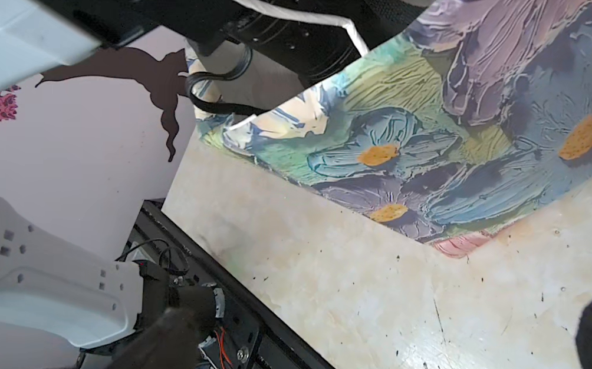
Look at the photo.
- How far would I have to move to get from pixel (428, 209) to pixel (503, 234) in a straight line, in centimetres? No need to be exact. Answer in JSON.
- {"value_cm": 15}
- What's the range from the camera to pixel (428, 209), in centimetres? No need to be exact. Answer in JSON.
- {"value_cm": 22}
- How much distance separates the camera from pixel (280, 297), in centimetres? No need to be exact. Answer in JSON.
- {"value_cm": 52}
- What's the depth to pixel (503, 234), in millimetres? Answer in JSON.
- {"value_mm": 329}
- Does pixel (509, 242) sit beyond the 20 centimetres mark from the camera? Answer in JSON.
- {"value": true}
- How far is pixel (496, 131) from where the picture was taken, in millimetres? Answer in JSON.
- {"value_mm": 167}
